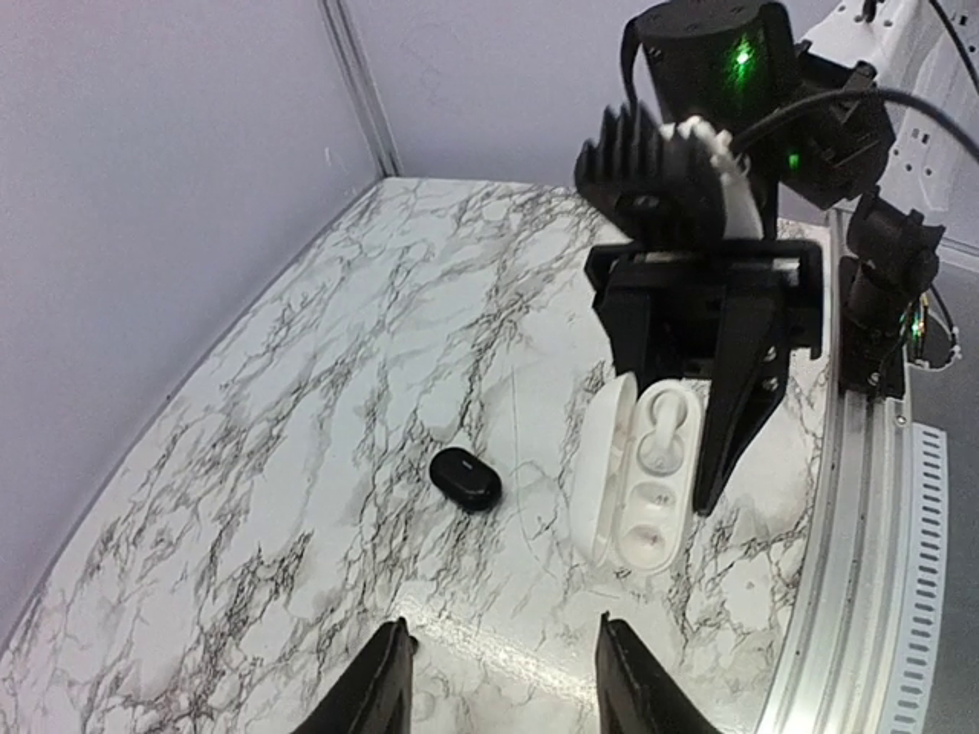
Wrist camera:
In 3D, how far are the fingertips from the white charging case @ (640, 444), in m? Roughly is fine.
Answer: Close to 0.10 meters.
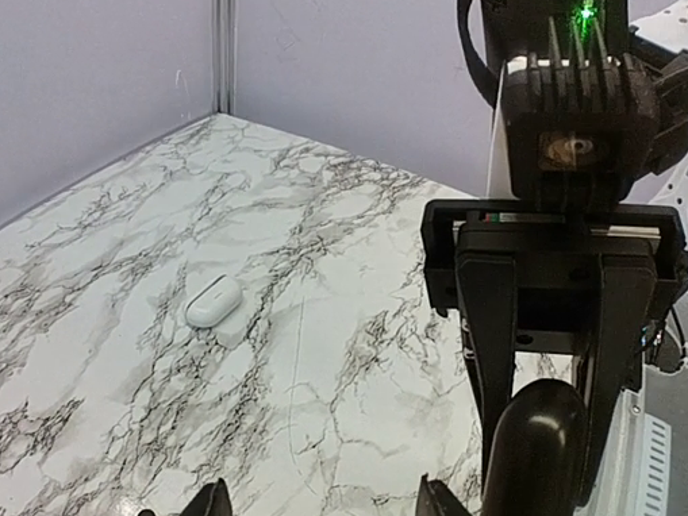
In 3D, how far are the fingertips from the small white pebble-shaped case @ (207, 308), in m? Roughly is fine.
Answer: Close to 0.35 meters.
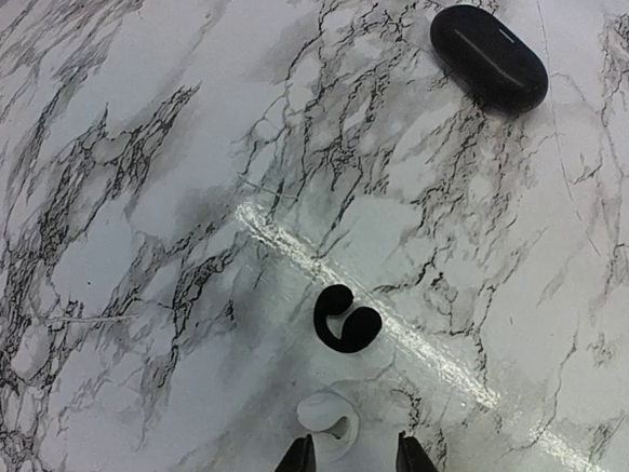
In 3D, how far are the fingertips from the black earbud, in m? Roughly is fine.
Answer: Close to 0.05 meters.
